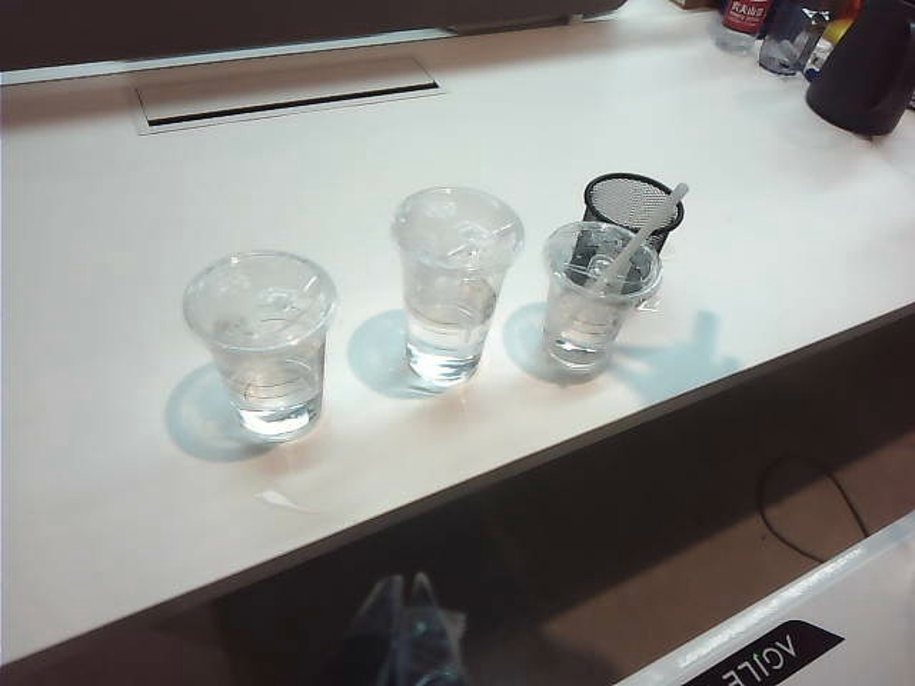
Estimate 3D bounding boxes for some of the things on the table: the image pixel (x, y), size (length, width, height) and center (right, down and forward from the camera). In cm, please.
- clear glass: [263, 317]; [8.9, 7.8, 12.7]; [-13.5, 1.1, 47.4] cm
- clear glass: [458, 246]; [9.0, 7.7, 14.7]; [-0.6, -3.6, 52.1] cm
- clear glass: [586, 313]; [8.9, 6.9, 11.1]; [11.0, -3.3, 55.9] cm

